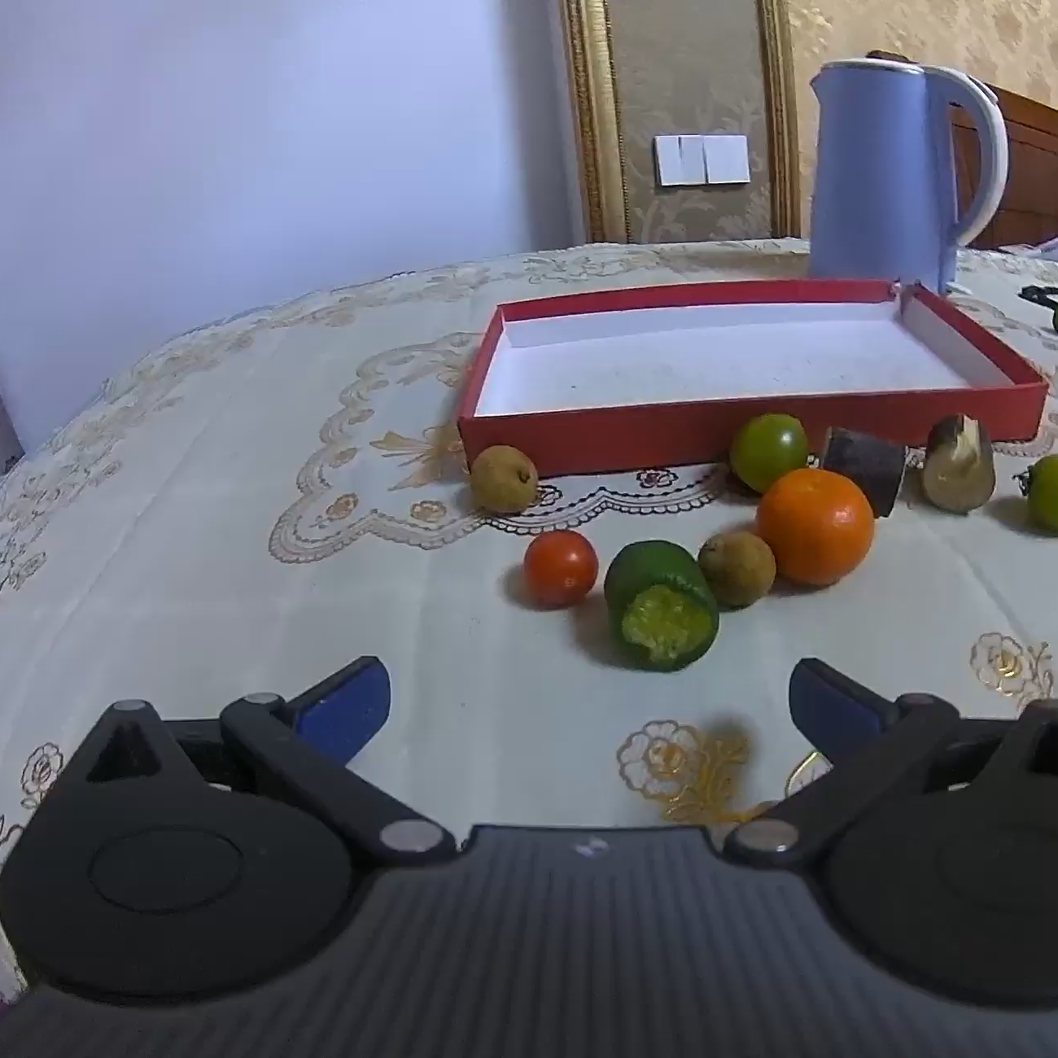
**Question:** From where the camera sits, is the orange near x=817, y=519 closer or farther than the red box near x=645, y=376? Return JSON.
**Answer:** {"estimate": "closer"}

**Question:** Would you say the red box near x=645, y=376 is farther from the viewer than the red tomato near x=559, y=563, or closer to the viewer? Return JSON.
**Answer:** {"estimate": "farther"}

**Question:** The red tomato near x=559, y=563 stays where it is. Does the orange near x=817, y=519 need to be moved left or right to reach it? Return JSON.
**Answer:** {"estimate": "left"}

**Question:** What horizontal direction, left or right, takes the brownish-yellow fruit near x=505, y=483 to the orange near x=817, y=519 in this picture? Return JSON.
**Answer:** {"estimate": "right"}

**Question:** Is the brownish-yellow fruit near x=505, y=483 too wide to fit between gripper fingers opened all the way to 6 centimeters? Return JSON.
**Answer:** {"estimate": false}

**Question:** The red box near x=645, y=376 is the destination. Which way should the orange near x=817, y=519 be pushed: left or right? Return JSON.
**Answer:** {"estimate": "left"}

